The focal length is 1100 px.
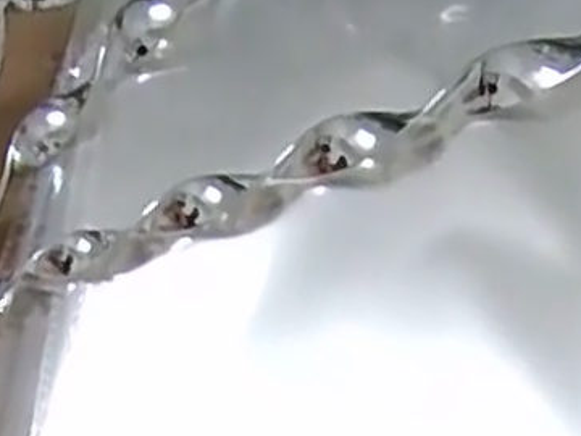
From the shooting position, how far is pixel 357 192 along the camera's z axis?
398 millimetres

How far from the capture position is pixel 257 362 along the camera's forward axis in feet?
1.154

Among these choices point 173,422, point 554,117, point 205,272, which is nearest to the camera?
point 173,422

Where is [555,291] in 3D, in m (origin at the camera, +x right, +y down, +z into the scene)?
(0.089, 0.025, 0.365)

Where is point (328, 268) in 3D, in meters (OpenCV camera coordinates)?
(0.013, 0.017, 0.372)

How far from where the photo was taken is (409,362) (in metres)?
0.353

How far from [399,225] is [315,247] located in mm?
32

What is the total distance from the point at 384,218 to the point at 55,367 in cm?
12.2

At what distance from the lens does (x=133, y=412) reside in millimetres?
340

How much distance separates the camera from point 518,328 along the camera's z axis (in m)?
0.358

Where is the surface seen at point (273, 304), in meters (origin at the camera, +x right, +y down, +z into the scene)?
(-0.006, 0.028, 0.362)

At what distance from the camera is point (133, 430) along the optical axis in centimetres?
33.7

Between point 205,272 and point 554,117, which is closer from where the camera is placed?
point 205,272

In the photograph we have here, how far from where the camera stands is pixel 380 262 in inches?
14.77

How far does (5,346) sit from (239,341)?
7.4 cm

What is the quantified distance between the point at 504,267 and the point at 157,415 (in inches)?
4.99

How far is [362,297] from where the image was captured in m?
0.367

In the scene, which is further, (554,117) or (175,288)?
(554,117)

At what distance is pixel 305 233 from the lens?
1.258 ft

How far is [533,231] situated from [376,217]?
0.055m

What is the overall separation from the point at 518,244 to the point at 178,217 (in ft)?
0.384

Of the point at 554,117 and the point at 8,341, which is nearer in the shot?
the point at 8,341

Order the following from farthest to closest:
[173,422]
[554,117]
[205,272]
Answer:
[554,117] > [205,272] > [173,422]
